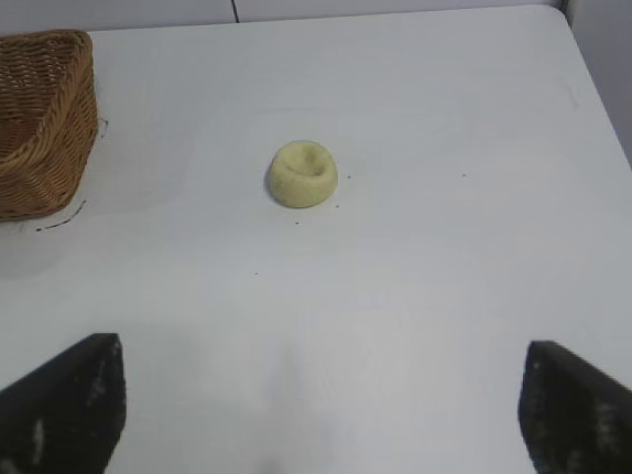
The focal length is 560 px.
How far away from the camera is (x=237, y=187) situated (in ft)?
1.673

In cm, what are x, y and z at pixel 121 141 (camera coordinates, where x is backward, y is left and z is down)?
(-56.3, 19.2, -9.4)

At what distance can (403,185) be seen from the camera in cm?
49.8

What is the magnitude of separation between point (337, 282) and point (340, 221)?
0.208ft

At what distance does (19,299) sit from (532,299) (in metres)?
0.391

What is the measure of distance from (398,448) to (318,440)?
50mm

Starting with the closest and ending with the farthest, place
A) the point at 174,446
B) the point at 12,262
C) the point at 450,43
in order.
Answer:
the point at 174,446 < the point at 12,262 < the point at 450,43

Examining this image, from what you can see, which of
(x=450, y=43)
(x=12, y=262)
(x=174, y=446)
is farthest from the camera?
(x=450, y=43)

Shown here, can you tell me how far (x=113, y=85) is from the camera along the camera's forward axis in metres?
0.626

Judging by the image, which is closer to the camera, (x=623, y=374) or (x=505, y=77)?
(x=623, y=374)

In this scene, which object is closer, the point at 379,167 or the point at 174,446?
the point at 174,446

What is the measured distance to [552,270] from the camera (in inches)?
17.00

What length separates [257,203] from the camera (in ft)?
1.629

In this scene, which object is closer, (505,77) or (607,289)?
(607,289)

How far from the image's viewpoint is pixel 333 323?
41.4 centimetres

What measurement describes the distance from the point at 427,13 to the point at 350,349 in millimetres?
459

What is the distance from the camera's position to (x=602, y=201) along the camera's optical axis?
47.2 cm

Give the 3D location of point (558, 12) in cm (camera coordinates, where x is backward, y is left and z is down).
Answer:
(-66.2, -28.5, -26.3)

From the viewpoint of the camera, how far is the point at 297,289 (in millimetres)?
435

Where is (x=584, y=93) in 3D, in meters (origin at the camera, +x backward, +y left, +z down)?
(-0.563, -0.268, -0.144)

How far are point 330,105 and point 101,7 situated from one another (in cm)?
31.6

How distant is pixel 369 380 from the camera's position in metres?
0.385

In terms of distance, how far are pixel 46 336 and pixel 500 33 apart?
55.3 centimetres
